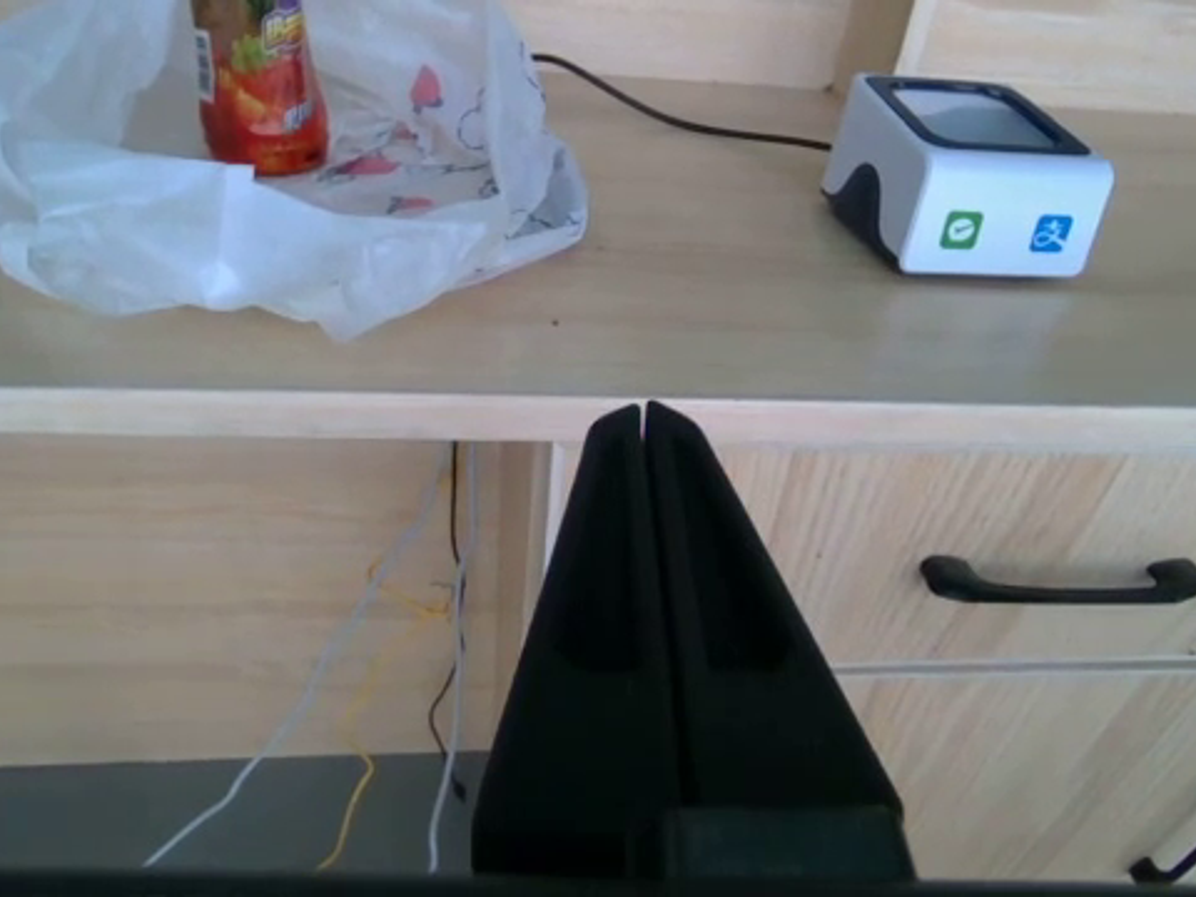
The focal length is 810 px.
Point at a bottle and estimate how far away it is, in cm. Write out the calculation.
Position in the image: (262, 103)
Edge pixels: (200, 90), (317, 83)
Size in the image = √((317 − 200)² + (90 − 83)²) = 117 px
Physical size ≈ 5.7 cm
Depth = focal length × physical size / size in the image = 810 × 5.7 / 117 = 39.5 cm
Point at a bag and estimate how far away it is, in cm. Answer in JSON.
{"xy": [340, 260], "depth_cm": 26.0}
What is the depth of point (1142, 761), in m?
0.439
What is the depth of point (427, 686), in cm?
110.2
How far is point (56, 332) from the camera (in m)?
0.282
